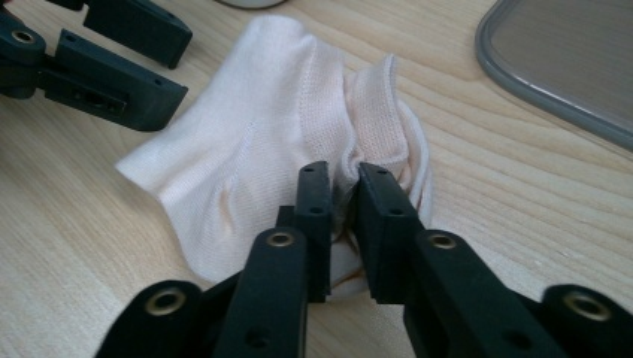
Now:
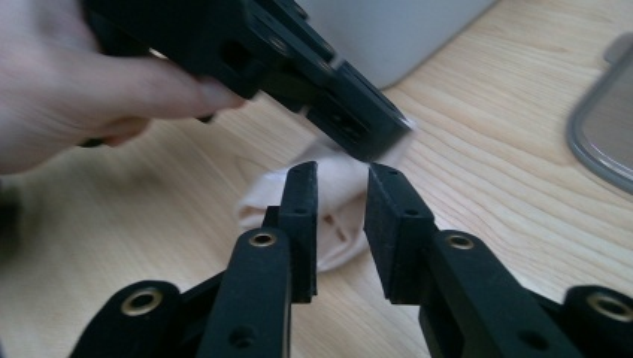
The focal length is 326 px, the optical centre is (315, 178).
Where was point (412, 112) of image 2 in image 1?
[307, 31]
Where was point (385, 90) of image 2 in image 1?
[275, 6]
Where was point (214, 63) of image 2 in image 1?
moved
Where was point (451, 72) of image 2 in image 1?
out of view
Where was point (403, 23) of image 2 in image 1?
out of view
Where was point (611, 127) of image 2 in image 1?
[522, 37]
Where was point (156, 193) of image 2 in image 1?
out of view
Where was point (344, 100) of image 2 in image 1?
moved
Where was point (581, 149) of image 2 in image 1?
[489, 61]
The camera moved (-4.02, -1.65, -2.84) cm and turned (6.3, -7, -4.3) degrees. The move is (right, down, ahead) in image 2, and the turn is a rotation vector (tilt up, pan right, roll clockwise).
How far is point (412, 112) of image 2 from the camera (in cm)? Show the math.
Match in image 1: (307, 31)
Lens distortion: small
Without the rotation = (307, 31) rotated by (-6.3, 7, 4.3) degrees = (356, 73)
Disparity in x = 356 − 412 = -56 px
Pixels from centre = 356 − 315 = 41 px
Depth = (focal length × move right − pixels from centre × move ahead) / disparity = (326 × (-4.02) − 41 × (-2.84)) / (-56) = (-1310.52 − (-116.44)) / (-56) = -1194.08 / (-56) = 21.3 cm
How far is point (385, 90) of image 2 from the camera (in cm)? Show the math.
Match in image 1: (275, 6)
Lens distortion: small
Without the rotation = (275, 6) rotated by (-6.3, 7, 4.3) degrees = (327, 49)
Disparity in x = 327 − 385 = -58 px
Pixels from centre = 327 − 315 = 12 px
Depth = (focal length × move right − pixels from centre × move ahead) / disparity = (326 × (-4.02) − 12 × (-2.84)) / (-58) = (-1310.52 − (-34.08)) / (-58) = -1276.44 / (-58) = 22.0 cm
